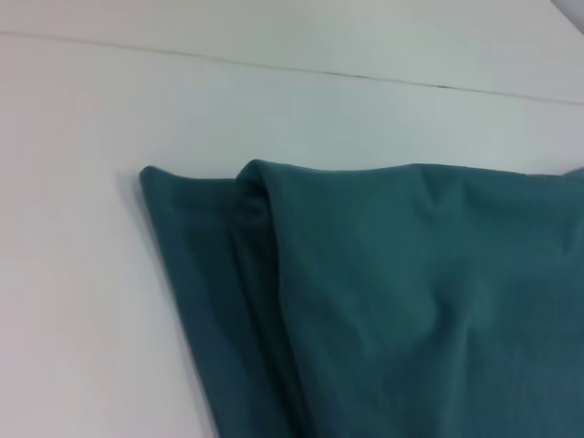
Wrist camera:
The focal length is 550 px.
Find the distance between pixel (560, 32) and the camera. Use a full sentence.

The distance from the camera to pixel (560, 32) is 85.1 cm.

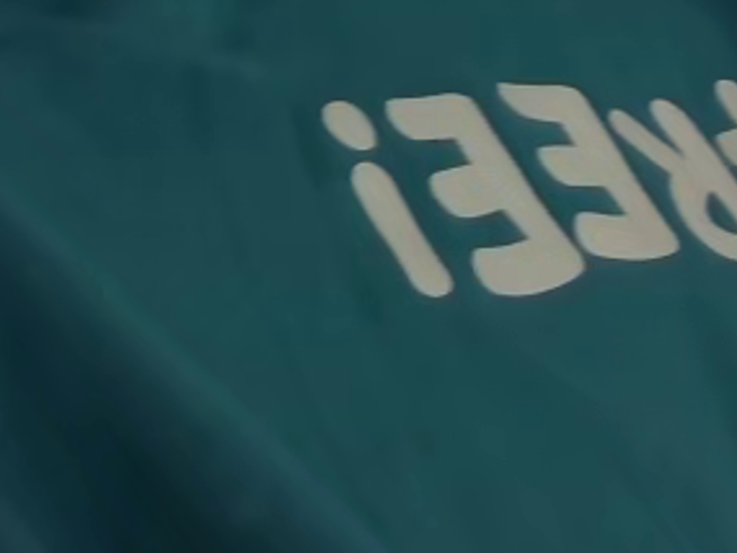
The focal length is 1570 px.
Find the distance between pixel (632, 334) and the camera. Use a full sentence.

The distance from the camera to pixel (632, 334) is 35.3 cm.

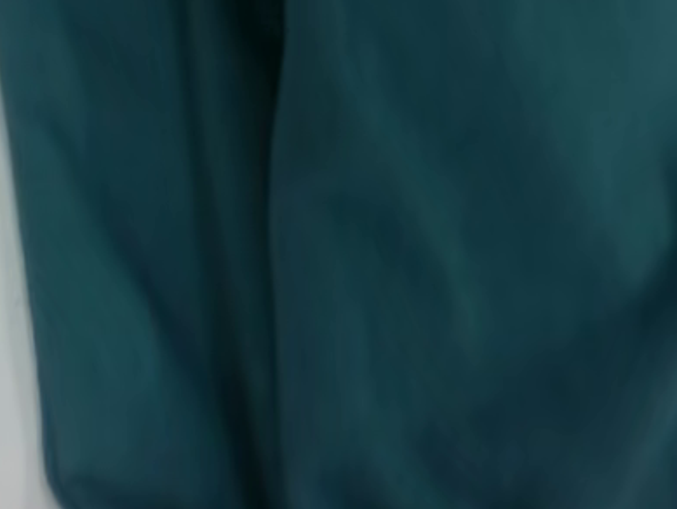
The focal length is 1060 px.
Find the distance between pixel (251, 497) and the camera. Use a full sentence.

The distance from the camera to pixel (251, 497) is 20.0 cm.

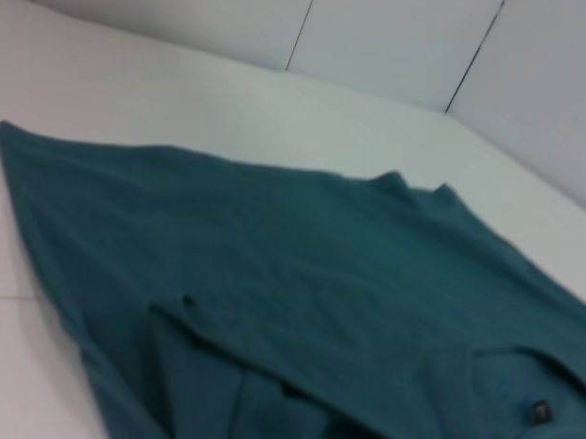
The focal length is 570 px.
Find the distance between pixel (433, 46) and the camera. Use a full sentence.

The distance from the camera to pixel (433, 46) is 106.7 cm.

